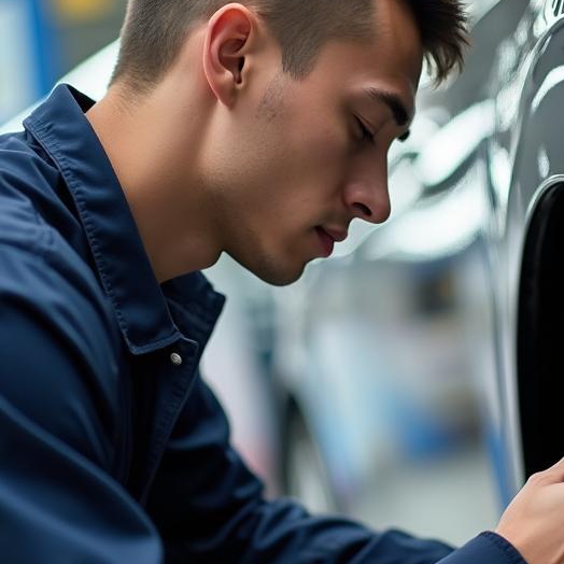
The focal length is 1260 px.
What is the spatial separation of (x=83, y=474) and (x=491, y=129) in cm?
59

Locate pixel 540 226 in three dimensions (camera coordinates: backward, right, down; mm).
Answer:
(-1064, 218, -47)

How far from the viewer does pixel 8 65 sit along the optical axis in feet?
18.8

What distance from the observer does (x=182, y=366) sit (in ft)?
3.57

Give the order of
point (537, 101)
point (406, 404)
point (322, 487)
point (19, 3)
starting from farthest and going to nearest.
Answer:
point (19, 3) > point (322, 487) > point (406, 404) > point (537, 101)

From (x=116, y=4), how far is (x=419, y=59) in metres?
9.01

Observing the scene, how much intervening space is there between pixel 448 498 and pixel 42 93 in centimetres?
424

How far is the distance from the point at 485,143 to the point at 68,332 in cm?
55

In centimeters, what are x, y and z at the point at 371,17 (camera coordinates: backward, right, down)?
(-109, 8, -22)

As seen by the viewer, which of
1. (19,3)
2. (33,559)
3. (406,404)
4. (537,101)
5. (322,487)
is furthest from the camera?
(19,3)

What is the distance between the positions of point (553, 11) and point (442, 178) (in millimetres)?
480

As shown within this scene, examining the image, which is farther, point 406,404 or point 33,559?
point 406,404

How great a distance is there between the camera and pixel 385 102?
42.2 inches

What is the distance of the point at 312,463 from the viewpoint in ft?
8.30

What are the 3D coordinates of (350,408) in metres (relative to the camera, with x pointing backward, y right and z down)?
(-1.97, 0.11, 0.20)

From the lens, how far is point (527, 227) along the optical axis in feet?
3.53

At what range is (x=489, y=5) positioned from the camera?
1.28 metres

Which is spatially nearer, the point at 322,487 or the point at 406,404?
the point at 406,404

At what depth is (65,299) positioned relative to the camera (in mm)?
857

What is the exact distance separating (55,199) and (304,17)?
0.26 meters

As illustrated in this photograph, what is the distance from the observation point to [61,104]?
1101 mm

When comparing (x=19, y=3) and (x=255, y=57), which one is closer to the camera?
(x=255, y=57)

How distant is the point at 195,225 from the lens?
1124 mm
